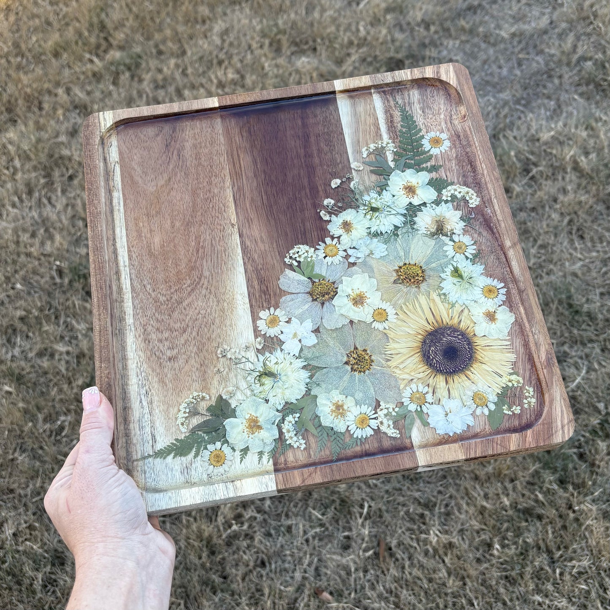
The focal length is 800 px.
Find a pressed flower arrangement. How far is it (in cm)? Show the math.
Pixel: (370, 325)
Edges: (226, 474), (479, 200)
Span in the image = sqrt((479 - 226)^2 + (474 - 200)^2) = 373 px
Actual span ≈ 25.2 cm
Distance = focal length * actual span / span in the image = 800 * 25.2 / 373 = 54.0 cm
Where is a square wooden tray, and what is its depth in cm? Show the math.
Pixel: (229, 265)
Edges: (90, 254), (544, 327)
Span in the image = sqrt((544 - 90)^2 + (327 - 254)^2) = 460 px
Actual span ≈ 31.7 cm
Distance = focal length * actual span / span in the image = 800 * 31.7 / 460 = 55.1 cm
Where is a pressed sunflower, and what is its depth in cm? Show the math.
Pixel: (445, 349)
Edges: (389, 329), (507, 374)
Span in the image = sqrt((507 - 389)^2 + (374 - 329)^2) = 126 px
Actual span ≈ 8.5 cm
Distance = focal length * actual span / span in the image = 800 * 8.5 / 126 = 54.0 cm
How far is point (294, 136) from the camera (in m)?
0.588
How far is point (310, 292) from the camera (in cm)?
54.9
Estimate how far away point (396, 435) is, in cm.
51.6
